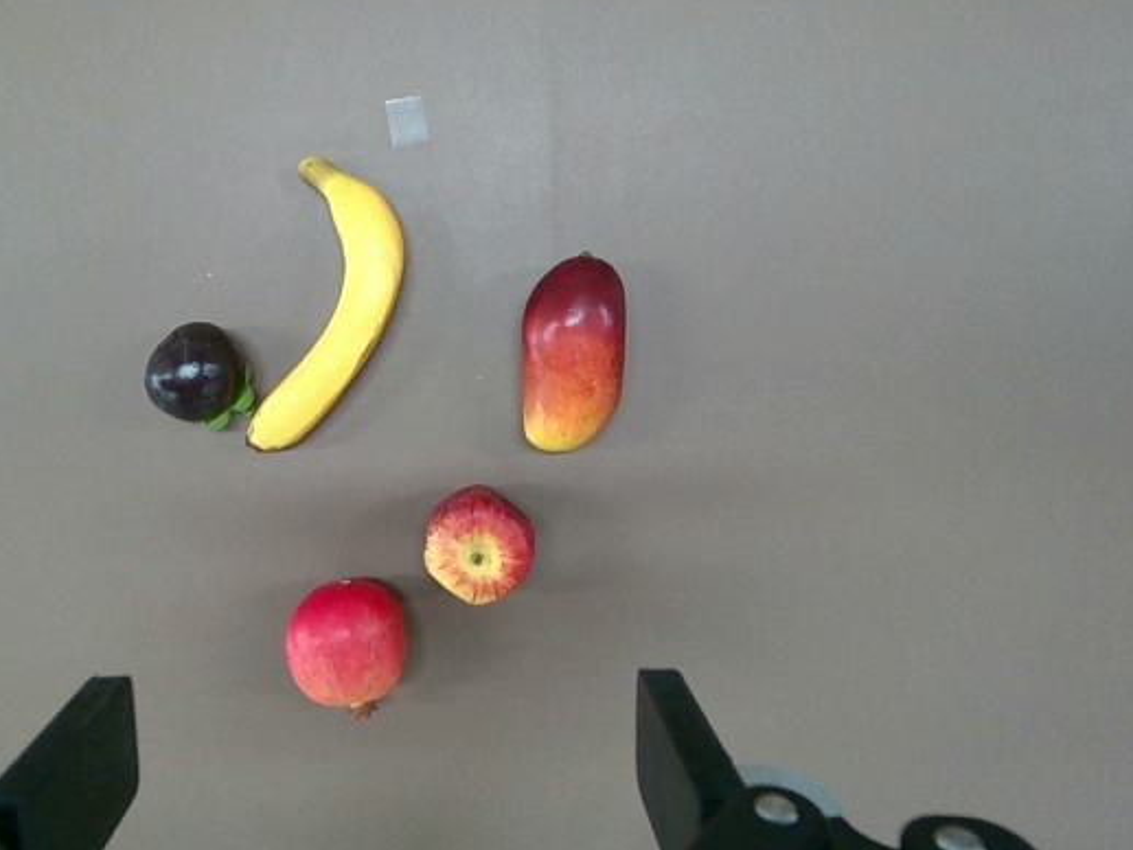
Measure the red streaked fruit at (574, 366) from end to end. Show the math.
Real size: about 11.5 cm
Endpoints: (574, 257), (574, 448)
Apparent size = 448 - 257 = 191 px
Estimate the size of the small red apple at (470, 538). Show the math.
Real size: about 6.9 cm
Endpoints: (438, 506), (518, 586)
Apparent size = sqrt((518 - 438)^2 + (586 - 506)^2) = 113 px
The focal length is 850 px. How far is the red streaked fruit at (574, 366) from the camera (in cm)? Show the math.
Depth = focal length * real size / apparent size = 850 * 11.5 / 191 = 51.2 cm
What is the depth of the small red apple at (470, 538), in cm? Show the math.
Depth = focal length * real size / apparent size = 850 * 6.9 / 113 = 51.9 cm
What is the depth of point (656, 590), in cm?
56.8
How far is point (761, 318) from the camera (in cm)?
54.8
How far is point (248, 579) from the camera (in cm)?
57.9
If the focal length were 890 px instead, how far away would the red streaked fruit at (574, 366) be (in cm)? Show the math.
Depth = focal length * real size / apparent size = 890 * 11.5 / 191 = 53.6 cm
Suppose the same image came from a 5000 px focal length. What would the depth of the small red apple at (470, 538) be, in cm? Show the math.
Depth = focal length * real size / apparent size = 5000 * 6.9 / 113 = 305.3 cm
